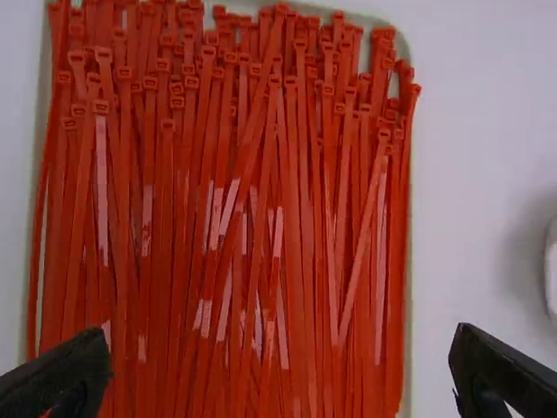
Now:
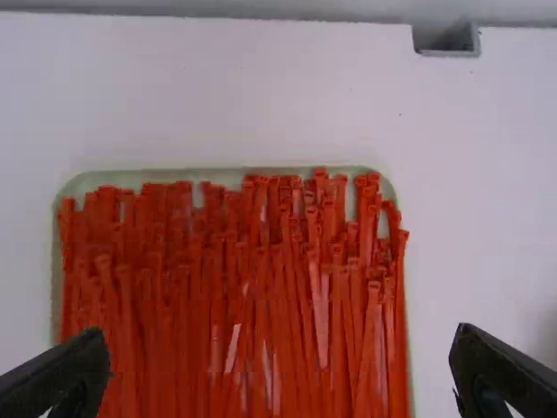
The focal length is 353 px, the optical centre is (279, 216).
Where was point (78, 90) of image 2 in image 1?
out of view
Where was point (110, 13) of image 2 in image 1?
out of view
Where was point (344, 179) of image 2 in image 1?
[361, 31]
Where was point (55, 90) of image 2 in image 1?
out of view
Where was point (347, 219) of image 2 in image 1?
[360, 72]
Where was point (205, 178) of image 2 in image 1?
[219, 1]
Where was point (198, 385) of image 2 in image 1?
[198, 208]
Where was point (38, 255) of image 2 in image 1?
[21, 51]
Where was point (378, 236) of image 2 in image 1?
[389, 94]
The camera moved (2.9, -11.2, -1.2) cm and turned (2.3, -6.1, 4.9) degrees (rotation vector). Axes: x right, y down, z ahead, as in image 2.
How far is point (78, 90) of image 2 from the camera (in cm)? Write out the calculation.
Match in image 1: out of view, so can't triangulate
Depth by eye: about 27.6 cm
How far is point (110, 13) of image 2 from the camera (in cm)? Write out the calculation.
Match in image 1: out of view, so can't triangulate
Depth by eye: about 30.1 cm
